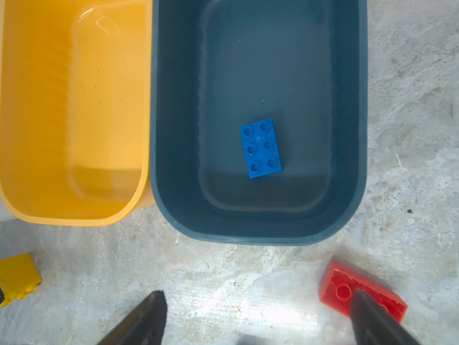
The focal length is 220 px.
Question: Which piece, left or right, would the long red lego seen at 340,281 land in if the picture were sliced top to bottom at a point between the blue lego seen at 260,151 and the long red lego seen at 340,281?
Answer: right

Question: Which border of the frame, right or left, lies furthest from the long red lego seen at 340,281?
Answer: left

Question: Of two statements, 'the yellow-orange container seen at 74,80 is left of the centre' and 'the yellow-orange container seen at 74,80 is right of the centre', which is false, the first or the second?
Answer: the second

